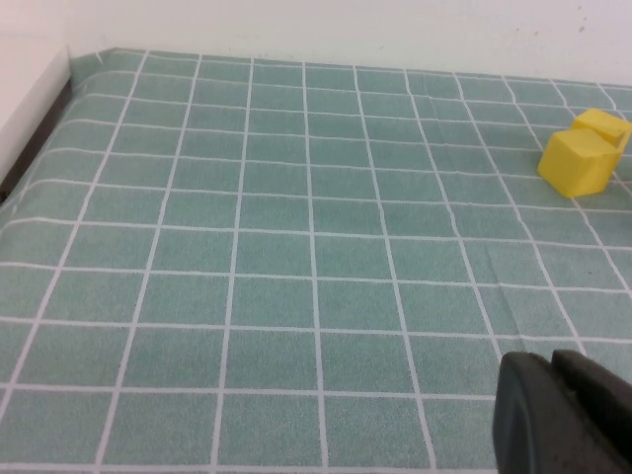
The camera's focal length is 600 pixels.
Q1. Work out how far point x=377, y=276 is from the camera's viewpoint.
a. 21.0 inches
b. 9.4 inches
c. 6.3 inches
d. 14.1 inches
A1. d

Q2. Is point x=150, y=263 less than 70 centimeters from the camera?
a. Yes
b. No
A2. a

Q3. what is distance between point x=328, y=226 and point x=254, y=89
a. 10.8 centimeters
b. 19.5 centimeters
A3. b

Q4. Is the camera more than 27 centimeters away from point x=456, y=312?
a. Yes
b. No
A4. a

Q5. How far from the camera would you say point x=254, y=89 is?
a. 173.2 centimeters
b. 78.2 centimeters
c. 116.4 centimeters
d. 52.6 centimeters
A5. d

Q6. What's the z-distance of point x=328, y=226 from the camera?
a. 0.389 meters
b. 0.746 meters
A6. a

